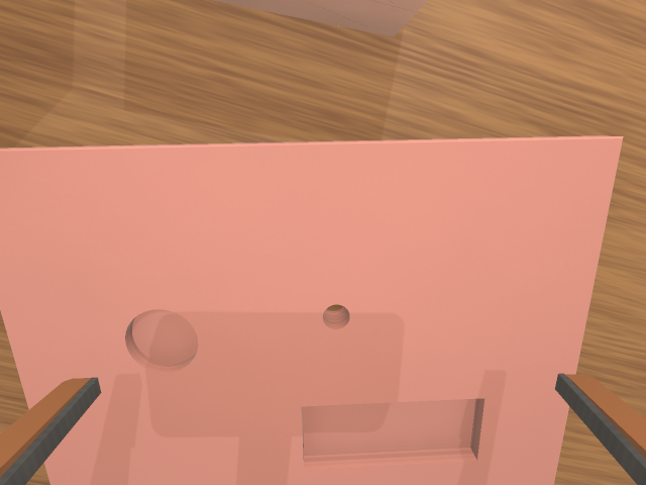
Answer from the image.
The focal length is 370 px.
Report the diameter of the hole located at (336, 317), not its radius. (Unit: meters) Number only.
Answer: 0.007
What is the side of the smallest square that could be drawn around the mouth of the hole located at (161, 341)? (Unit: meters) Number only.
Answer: 0.019
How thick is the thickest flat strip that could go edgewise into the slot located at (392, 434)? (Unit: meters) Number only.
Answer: 0.023
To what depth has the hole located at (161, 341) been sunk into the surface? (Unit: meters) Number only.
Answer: 0.004
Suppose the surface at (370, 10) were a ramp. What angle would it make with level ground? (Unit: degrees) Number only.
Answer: 90
